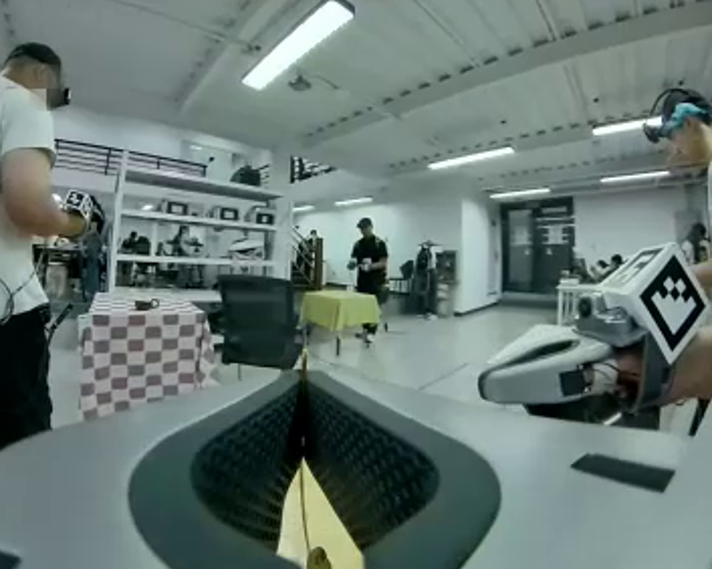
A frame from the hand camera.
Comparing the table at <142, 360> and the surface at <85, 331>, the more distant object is the table at <142, 360>.
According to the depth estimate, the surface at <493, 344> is 452 cm from the camera.
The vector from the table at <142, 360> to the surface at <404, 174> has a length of 536 cm.
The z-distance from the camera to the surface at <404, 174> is 563 cm.
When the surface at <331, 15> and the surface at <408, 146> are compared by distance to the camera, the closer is the surface at <331, 15>.
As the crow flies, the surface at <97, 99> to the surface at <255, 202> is 254 cm.
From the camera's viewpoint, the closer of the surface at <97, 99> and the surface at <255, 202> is the surface at <97, 99>.
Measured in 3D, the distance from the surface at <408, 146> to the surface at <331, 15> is 387 cm.
